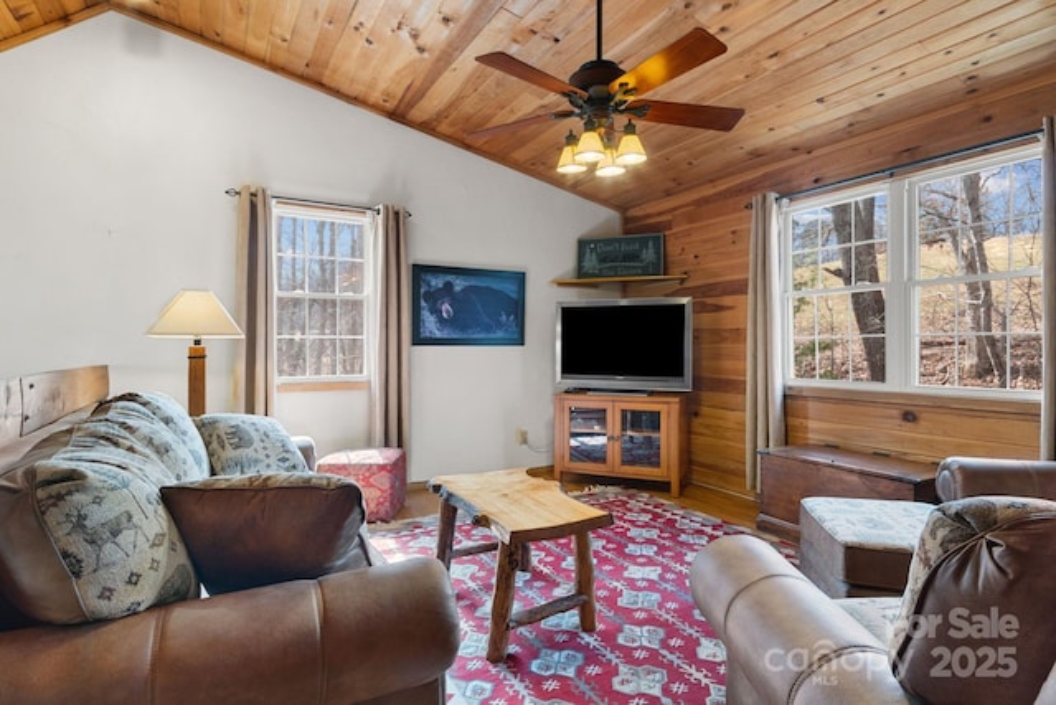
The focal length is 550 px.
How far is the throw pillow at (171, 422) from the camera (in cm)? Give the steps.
Edges: (124, 392), (207, 477)
True size ≈ 35.2 cm
Size in the image = sqrt((207 - 124)^2 + (477 - 392)^2) = 119 px
Distance = focal length * true size / size in the image = 550 * 35.2 / 119 = 162.7 cm
